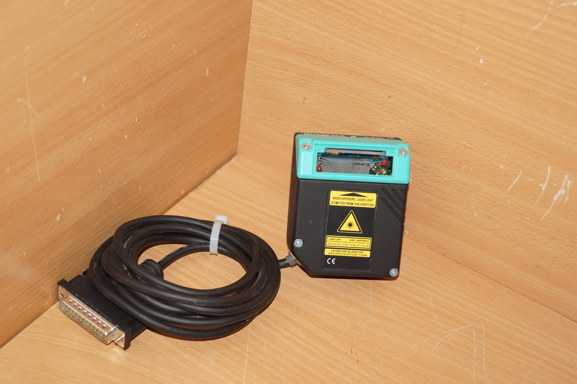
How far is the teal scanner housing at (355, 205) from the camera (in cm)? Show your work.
Edges: (347, 134), (347, 276)
Physical size ≈ 8.3 cm
Size in pixels = 276 - 134 = 142 px
Focal length ≈ 1070 px
Depth = focal length · physical size / size in pixels = 1070 · 8.3 / 142 = 62.5 cm
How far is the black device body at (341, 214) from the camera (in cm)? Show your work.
Edges: (348, 134), (348, 276)
Physical size ≈ 8.3 cm
Size in pixels = 276 - 134 = 142 px
Depth = focal length · physical size / size in pixels = 1070 · 8.3 / 142 = 62.5 cm
